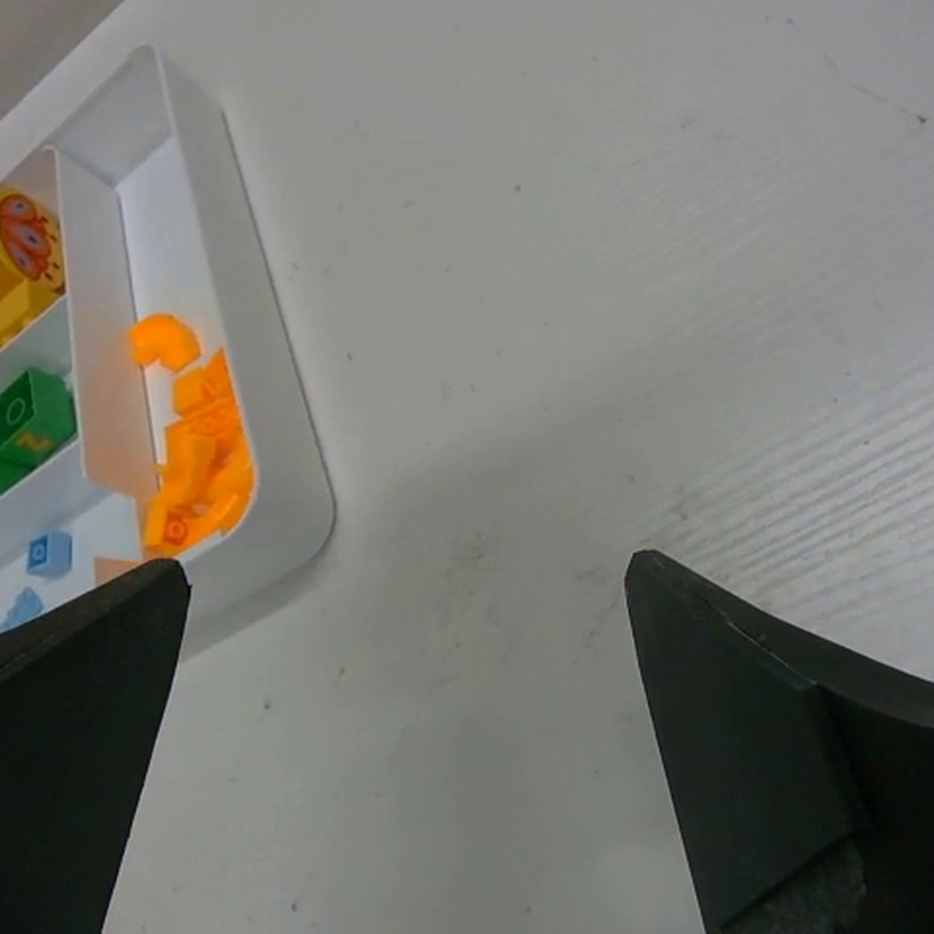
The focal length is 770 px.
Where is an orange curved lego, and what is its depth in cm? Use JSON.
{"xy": [162, 339], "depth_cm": 33.7}
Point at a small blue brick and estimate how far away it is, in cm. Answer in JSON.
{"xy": [49, 555], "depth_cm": 32.5}
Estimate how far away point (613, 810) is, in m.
0.199
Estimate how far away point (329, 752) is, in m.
0.246
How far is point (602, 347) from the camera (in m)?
0.240
